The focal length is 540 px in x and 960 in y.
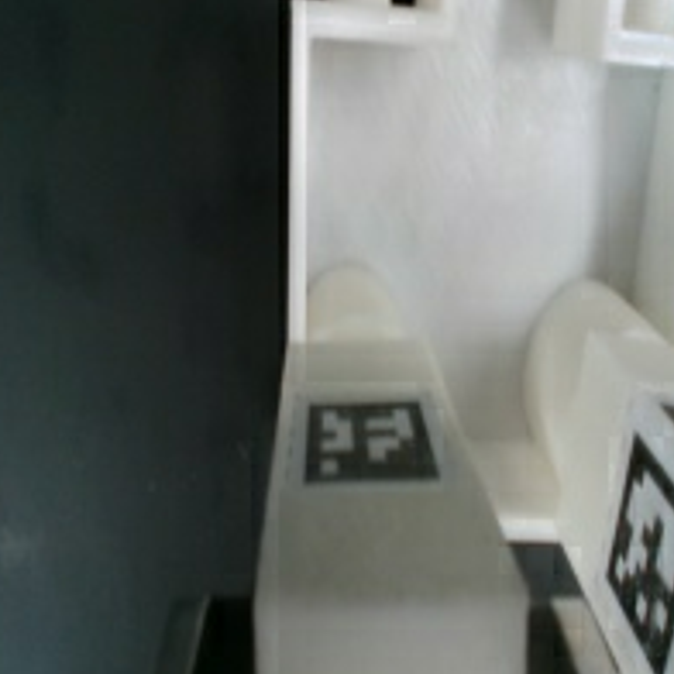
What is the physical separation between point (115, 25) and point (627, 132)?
0.450ft

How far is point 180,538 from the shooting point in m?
0.17

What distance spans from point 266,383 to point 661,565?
0.10 m

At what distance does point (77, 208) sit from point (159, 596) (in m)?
0.07

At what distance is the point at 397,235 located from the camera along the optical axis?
0.15 meters

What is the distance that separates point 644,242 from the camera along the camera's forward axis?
155mm

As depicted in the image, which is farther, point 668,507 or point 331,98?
point 331,98

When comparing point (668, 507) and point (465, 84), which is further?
point (465, 84)

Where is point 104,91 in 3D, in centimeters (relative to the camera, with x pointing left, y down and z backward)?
(6.0, -3.6, -14.2)

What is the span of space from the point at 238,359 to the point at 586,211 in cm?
10.2

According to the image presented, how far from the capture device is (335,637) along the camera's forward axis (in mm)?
63

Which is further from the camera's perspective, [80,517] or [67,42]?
[80,517]

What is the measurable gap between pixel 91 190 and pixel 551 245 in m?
0.13

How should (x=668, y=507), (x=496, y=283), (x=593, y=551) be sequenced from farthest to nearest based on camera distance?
(x=496, y=283), (x=593, y=551), (x=668, y=507)

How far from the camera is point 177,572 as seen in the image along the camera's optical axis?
0.556 feet

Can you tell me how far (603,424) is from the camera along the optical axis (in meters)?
0.13

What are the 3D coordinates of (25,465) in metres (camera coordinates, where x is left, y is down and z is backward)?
(0.091, 0.021, -0.160)

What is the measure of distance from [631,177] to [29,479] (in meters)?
0.18

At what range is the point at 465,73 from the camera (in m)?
0.14

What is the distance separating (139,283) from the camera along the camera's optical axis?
0.497 ft

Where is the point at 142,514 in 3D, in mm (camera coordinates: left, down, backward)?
(59, 30, -165)

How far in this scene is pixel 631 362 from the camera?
4.94 inches

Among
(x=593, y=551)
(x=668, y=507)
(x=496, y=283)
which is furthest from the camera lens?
(x=496, y=283)
